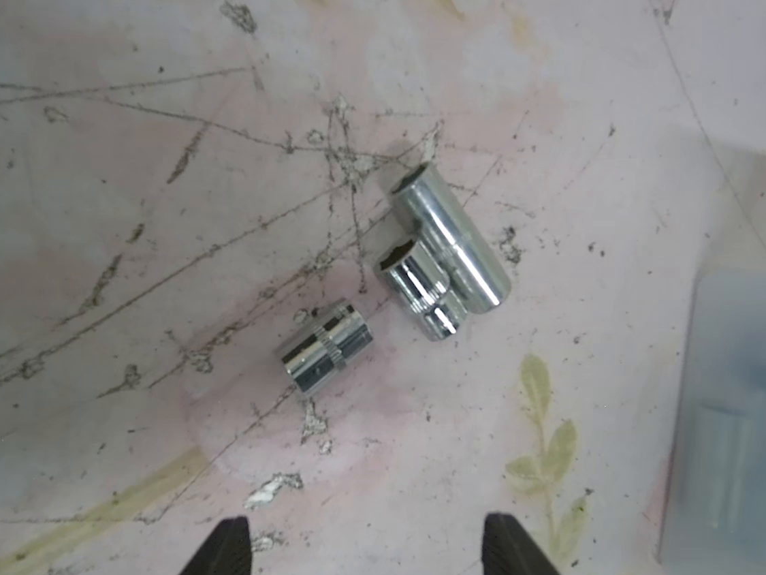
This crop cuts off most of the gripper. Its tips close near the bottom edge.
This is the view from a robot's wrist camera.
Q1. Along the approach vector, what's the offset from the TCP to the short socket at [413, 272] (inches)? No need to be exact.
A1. 2 inches

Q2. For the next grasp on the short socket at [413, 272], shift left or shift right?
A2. right

